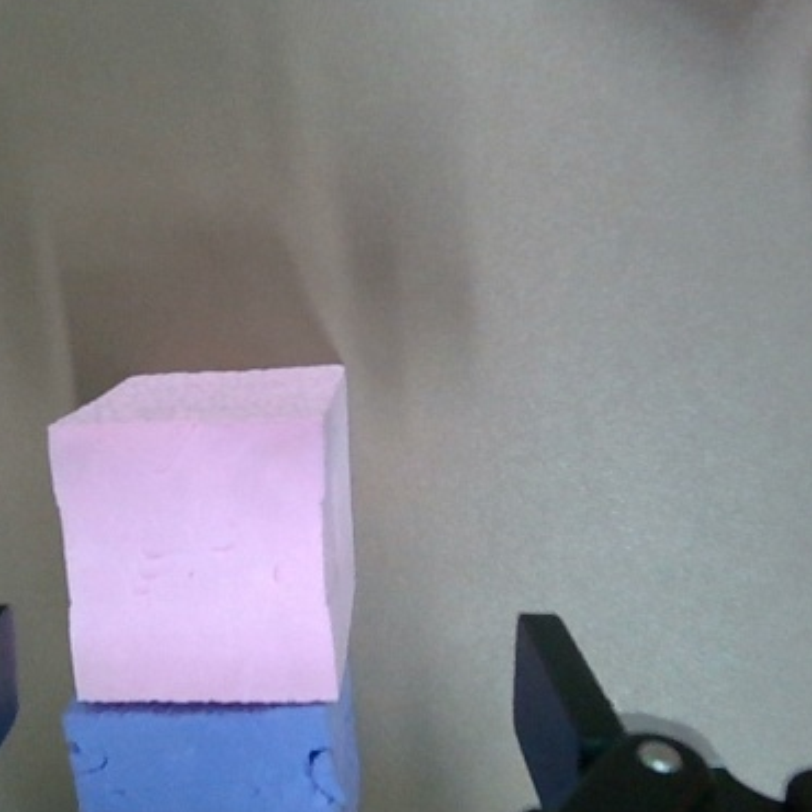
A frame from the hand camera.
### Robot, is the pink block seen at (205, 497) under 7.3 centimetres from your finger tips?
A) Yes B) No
A) Yes

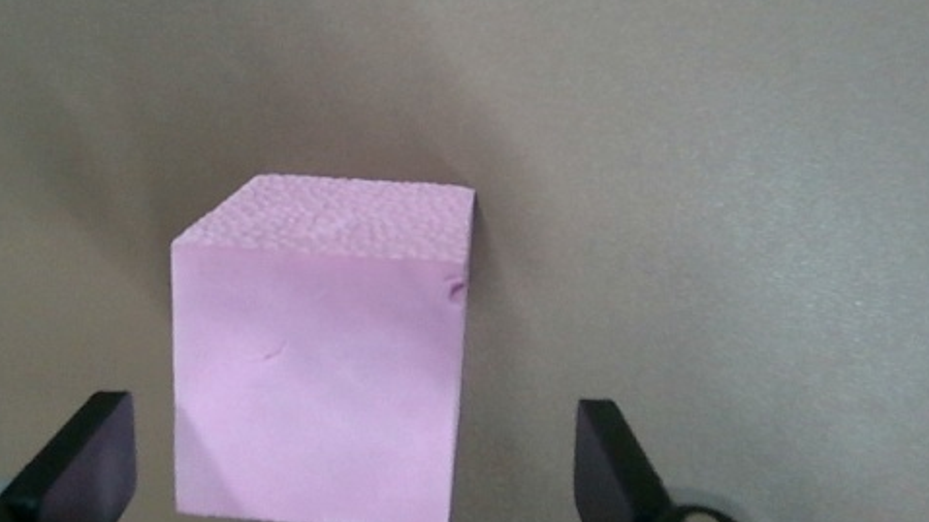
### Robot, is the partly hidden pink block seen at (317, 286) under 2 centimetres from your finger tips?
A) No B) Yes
A) No

